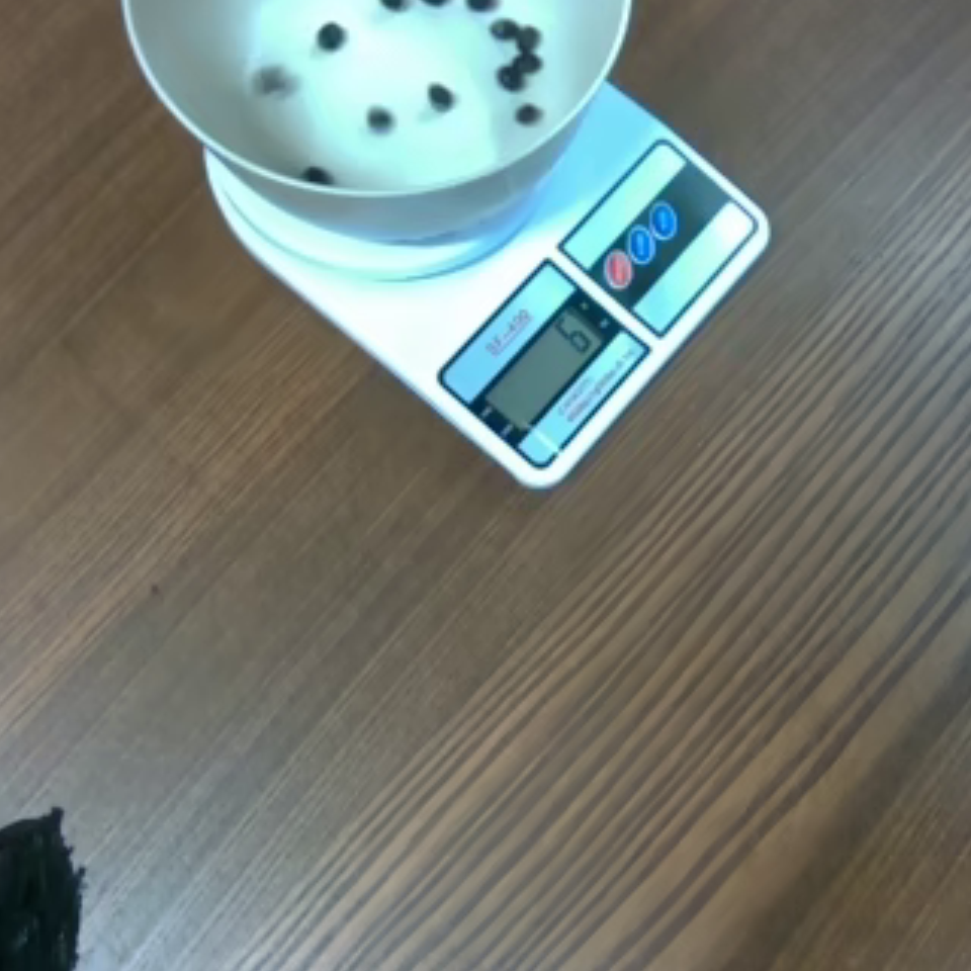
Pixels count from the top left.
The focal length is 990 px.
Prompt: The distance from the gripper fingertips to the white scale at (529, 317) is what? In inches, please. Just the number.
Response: 12.3

